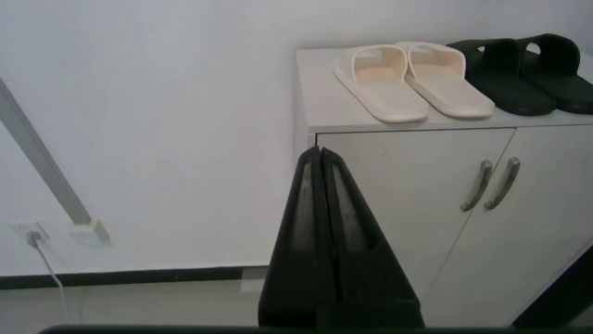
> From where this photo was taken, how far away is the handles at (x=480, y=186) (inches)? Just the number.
14.5
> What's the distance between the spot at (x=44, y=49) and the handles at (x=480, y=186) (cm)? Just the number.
66.6
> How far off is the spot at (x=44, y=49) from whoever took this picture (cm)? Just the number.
47.5
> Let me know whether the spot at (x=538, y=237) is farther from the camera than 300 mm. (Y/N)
Y
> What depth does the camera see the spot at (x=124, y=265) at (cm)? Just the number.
80.7
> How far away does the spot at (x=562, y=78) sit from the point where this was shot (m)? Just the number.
0.372
